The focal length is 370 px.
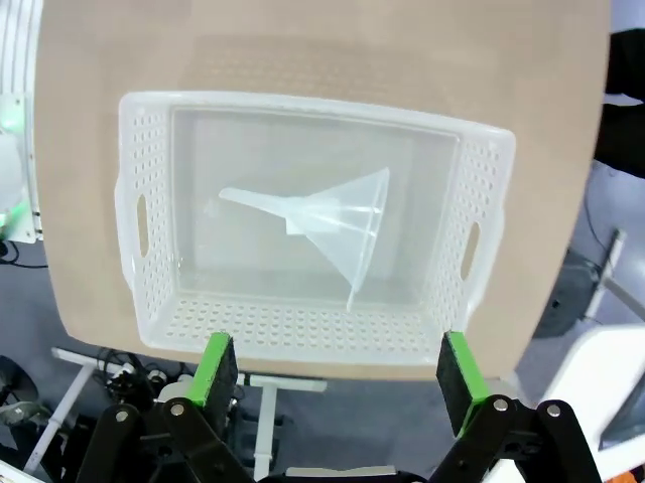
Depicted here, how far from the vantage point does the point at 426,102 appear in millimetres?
297

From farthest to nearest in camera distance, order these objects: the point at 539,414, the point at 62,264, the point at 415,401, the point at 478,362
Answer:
the point at 415,401
the point at 478,362
the point at 62,264
the point at 539,414

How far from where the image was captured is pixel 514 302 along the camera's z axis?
385mm

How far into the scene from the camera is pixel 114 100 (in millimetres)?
277

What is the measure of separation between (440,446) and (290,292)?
1.98 m

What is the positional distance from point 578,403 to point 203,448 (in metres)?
0.68

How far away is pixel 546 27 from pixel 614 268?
5.980 ft

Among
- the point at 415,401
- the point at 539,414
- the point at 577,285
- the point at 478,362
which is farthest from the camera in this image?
the point at 415,401

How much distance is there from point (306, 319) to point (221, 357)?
23.6cm

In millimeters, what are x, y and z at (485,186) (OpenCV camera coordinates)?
(132, -48, 279)

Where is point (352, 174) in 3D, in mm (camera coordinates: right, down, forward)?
(25, -62, 320)

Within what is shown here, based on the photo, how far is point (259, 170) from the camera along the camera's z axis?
12.37 inches

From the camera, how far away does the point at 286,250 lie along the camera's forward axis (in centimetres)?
34.5

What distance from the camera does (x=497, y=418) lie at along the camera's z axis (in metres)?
0.08

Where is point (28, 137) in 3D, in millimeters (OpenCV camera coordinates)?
(-441, -160, 398)

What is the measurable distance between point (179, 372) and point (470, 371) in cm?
162.2

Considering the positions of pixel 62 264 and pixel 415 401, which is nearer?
pixel 62 264

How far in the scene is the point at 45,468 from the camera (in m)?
1.13

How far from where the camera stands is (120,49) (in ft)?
0.85

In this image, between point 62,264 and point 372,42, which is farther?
point 62,264

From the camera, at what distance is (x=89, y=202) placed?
314 millimetres

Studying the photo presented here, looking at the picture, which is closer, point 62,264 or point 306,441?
point 62,264

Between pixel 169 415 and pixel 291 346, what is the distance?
0.761 ft
